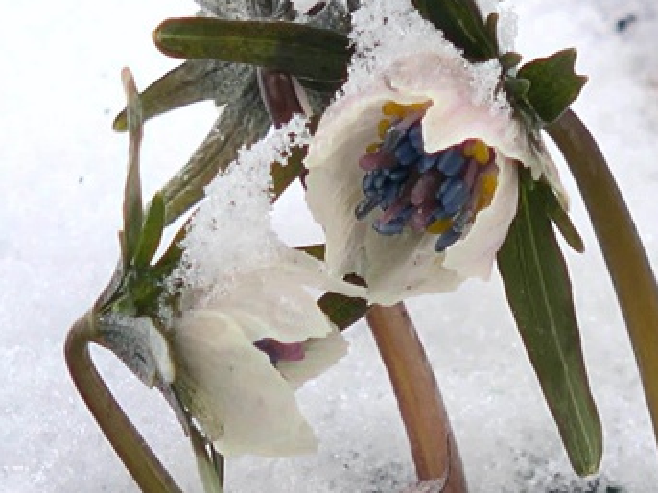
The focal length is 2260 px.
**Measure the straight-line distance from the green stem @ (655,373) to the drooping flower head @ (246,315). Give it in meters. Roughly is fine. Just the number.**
0.04

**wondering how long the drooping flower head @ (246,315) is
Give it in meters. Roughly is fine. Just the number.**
0.02

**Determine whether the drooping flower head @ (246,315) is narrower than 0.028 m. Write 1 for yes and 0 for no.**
1

